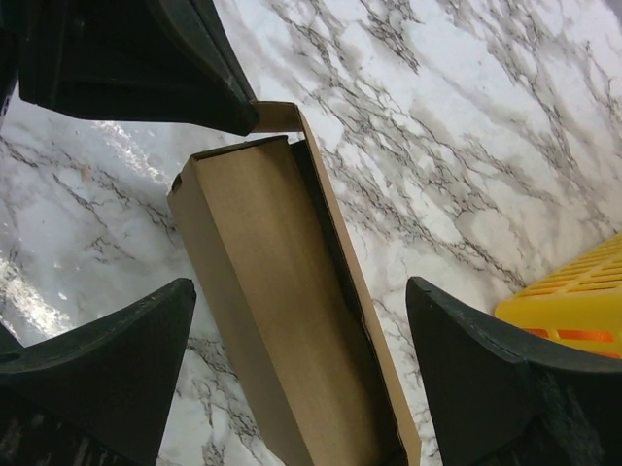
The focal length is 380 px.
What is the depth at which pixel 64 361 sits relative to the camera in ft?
0.239

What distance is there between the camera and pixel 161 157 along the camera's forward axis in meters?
0.272

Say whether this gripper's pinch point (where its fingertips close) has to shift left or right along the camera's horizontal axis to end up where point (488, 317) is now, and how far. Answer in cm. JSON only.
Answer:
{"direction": "right", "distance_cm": 5.2}

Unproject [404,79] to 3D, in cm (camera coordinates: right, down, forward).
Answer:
(8.5, -14.6, 35.4)

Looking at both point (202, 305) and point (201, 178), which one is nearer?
point (201, 178)

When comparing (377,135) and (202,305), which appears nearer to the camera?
(202,305)

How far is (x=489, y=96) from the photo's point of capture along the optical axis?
386 mm

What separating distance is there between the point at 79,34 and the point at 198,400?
0.221 metres

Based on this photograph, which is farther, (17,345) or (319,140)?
(319,140)

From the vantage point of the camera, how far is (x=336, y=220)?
0.175 m

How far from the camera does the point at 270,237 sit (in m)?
0.177

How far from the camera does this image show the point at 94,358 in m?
0.082

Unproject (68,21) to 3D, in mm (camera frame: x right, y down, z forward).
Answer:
(-73, -63, 112)

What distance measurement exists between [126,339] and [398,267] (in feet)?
0.832

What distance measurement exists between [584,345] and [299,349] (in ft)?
0.675

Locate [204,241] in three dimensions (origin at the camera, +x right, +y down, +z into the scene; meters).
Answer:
(-0.055, 0.003, 0.194)

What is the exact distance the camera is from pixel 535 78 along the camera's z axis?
414 millimetres

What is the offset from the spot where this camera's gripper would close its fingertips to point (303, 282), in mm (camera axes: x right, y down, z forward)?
(1, 3, 31)

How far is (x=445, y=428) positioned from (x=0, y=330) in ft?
0.835

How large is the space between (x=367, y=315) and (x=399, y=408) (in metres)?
0.048

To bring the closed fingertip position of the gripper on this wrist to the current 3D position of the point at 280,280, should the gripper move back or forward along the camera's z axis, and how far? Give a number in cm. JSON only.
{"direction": "forward", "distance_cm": 2.7}

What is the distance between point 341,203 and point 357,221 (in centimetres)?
2.0

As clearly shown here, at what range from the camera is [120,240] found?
25.5 cm

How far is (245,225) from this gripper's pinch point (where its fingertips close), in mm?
42

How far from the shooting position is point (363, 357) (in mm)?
190

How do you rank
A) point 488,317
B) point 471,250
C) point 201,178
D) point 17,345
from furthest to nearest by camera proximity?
point 471,250, point 17,345, point 201,178, point 488,317

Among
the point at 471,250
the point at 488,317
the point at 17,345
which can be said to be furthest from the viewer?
the point at 471,250
